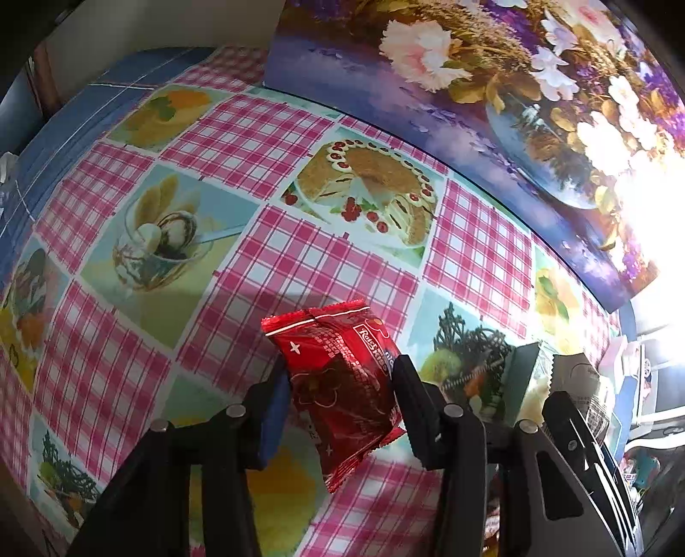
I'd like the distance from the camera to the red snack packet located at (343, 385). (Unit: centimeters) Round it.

11 cm

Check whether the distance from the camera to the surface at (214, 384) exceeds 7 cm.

yes

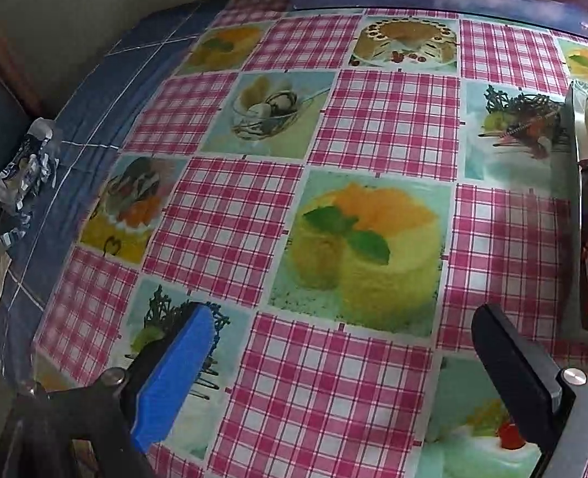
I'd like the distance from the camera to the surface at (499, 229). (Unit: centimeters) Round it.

21 cm

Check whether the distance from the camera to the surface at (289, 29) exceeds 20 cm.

yes

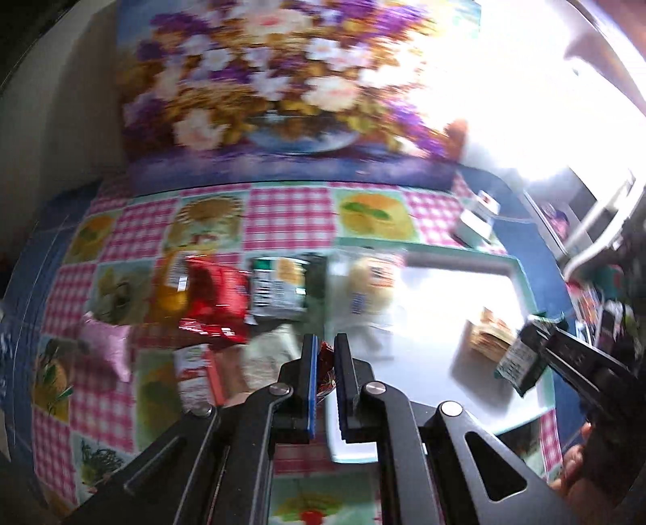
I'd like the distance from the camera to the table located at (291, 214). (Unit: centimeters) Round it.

34 cm

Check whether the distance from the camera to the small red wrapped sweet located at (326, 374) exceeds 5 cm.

yes

